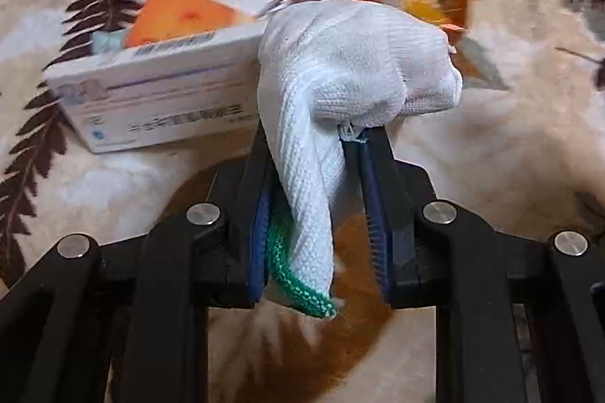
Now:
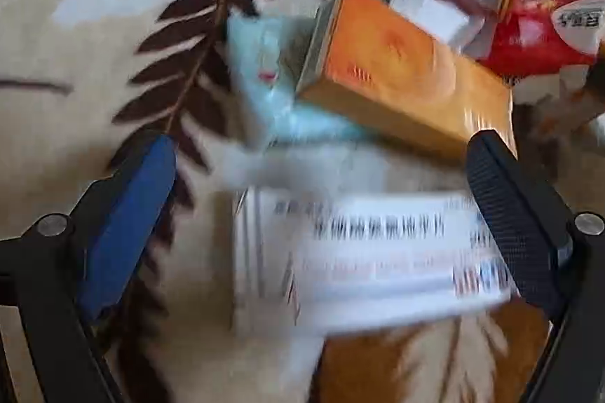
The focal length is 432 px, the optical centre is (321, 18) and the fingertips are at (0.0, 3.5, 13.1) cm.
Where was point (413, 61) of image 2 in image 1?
[205, 27]
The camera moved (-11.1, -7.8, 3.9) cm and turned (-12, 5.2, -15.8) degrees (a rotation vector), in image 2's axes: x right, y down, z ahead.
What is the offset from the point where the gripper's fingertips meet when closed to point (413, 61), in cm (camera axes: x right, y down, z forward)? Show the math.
Match in image 1: (205, 27)
Lens distortion: small
Without the rotation = (205, 27) rotated by (12, -5.2, 15.8) degrees = (173, -104)
Disparity in x = 173 − 413 = -240 px
Pixels from centre = 173 − 321 = -148 px
Depth = (focal length × move right − pixels from centre × move ahead) / disparity = (432 × (-11.1) − (-148) × 3.9) / (-240) = (-4795.2 − (-577.2)) / (-240) = -4218 / (-240) = 17.6 cm
Right of the camera = (x − centre x) × depth / focal length = (413 − 321) × 17.6 / 432 = 3.7 cm
Down from the camera = (y − centre y) × depth / focal length = (61 − 18) × 17.6 / 432 = 1.8 cm
Offset = (right, down, depth) − fingertips = (3.7, 1.8, 17.6) − (0.0, 3.5, 13.1) = (3.7, -1.7, 4.5) cm
Would closing now pinch that exact spot? no
